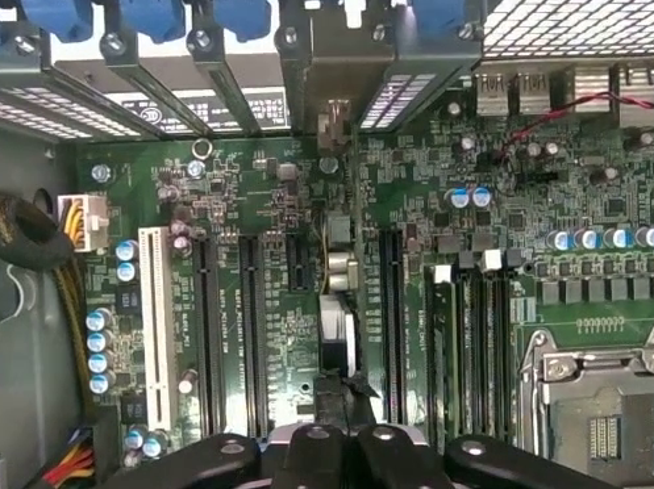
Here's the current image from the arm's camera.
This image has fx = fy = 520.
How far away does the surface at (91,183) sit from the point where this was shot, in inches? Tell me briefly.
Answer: The estimated depth of the surface at (91,183) from the camera is 8.8 inches.
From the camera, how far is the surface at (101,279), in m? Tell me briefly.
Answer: The camera sees the surface at (101,279) at a depth of 0.225 meters.
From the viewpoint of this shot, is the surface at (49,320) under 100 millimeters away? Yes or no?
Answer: no
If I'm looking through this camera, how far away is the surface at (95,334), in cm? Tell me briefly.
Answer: The camera sees the surface at (95,334) at a depth of 22.1 centimeters.
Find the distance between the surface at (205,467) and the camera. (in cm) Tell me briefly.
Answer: The distance between the lens and the surface at (205,467) is 9.4 centimeters.
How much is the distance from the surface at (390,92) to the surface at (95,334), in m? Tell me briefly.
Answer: distance from the surface at (390,92) to the surface at (95,334) is roughly 0.160 meters
